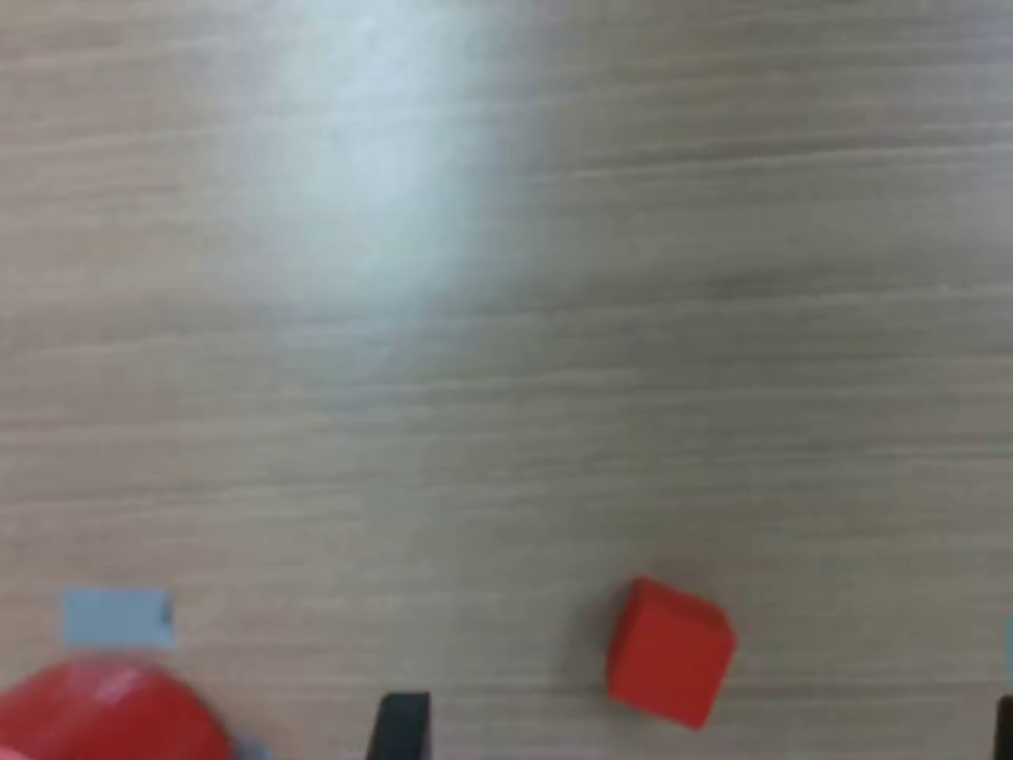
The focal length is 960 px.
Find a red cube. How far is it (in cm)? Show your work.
Position in the image: (673, 645)
Opposite edges: (650, 711), (691, 596)
Apparent size = √((691 - 650)² + (711 - 596)²) = 122 px
Actual size ≈ 3.2 cm
Depth = focal length × actual size / apparent size = 960 × 3.2 / 122 = 25.2 cm
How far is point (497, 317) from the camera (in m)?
0.267
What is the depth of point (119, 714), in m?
0.252
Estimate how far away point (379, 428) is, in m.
0.272
